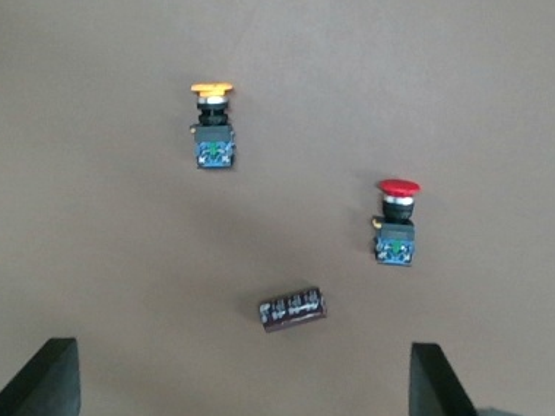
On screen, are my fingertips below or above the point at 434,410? The fingertips appear above the point at 434,410 in the photo.
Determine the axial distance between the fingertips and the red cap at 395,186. That'd be 37.9 centimeters.
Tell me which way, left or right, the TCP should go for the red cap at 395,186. I'd say right.
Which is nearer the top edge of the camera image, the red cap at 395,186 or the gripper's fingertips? The red cap at 395,186 is closer to the top edge than the gripper's fingertips.
